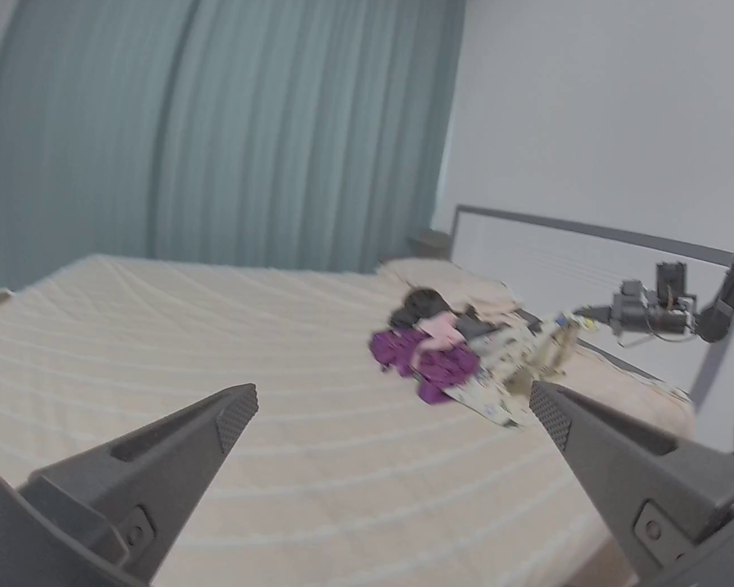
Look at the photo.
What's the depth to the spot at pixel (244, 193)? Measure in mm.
about 1538 mm
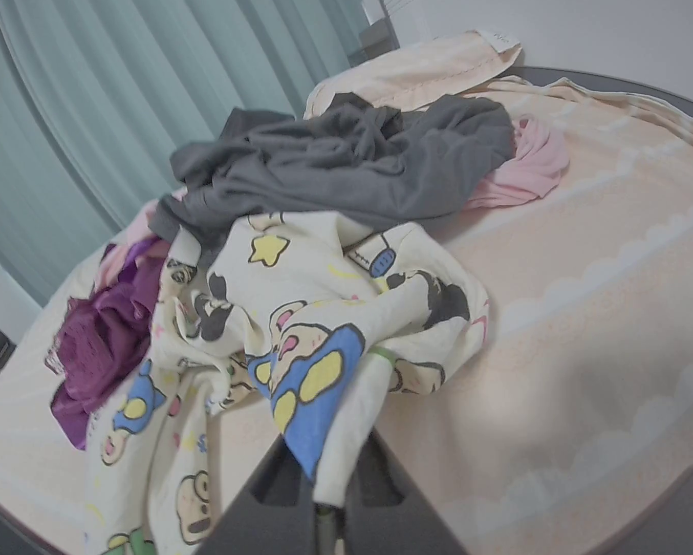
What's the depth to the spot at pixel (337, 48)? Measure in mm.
about 1041 mm
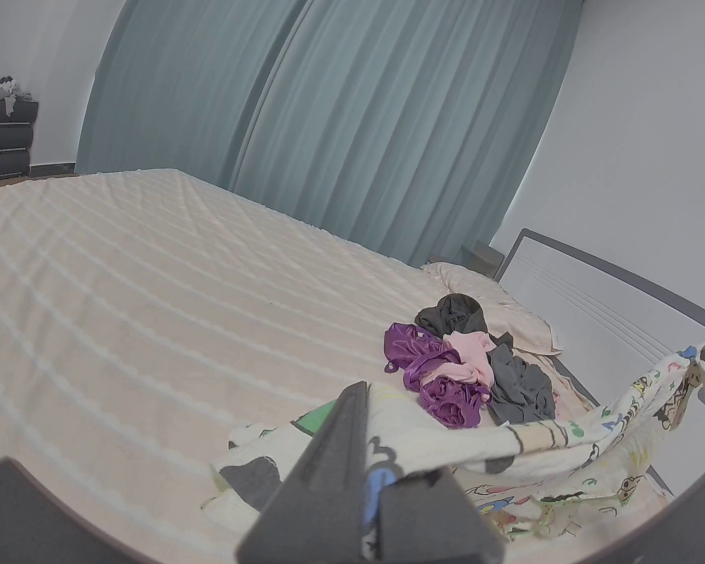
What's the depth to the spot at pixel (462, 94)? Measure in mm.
about 1264 mm
